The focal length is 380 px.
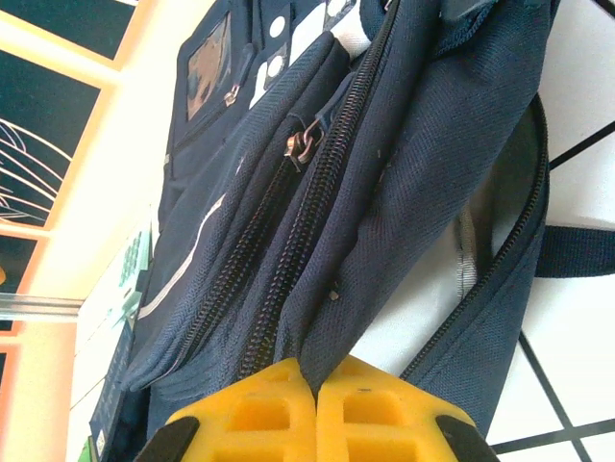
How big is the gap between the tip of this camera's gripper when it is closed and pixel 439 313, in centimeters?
7.3

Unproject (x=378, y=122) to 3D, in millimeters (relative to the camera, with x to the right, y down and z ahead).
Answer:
(17, -27, 93)

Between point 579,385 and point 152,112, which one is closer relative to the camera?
point 579,385

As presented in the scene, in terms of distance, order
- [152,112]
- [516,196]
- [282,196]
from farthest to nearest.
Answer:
[152,112]
[516,196]
[282,196]

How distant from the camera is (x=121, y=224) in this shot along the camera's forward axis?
64.6 cm

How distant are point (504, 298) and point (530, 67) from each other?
7.6 cm

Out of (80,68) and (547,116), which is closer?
(547,116)

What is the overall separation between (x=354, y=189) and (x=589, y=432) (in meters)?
0.140

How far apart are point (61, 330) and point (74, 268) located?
7.14 inches

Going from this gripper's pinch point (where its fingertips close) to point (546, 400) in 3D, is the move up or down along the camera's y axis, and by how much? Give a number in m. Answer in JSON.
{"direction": "down", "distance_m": 0.034}

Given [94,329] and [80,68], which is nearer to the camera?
[80,68]

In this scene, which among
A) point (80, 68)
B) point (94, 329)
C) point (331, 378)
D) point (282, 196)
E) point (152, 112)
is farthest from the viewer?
point (94, 329)

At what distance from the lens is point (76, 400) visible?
701 millimetres

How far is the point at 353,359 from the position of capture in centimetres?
8.5

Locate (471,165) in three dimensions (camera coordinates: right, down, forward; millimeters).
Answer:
(41, -17, 93)

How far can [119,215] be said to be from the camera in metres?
0.625

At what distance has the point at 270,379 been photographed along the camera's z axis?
7.7 cm

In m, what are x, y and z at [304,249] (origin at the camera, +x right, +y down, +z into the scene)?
(-0.001, 0.003, 0.091)

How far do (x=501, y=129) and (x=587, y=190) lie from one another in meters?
0.091

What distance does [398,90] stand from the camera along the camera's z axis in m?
0.094

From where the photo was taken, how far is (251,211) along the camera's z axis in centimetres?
12.5

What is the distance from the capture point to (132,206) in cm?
61.5

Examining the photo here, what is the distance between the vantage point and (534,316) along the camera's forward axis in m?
0.164

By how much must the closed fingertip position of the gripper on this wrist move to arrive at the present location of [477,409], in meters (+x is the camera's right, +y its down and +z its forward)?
(0.058, 0.027, 0.041)

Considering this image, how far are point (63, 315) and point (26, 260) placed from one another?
0.603ft

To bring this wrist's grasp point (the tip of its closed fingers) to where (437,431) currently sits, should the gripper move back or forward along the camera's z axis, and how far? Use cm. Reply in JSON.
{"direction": "back", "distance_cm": 3.5}

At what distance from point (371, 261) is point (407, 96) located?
0.044m
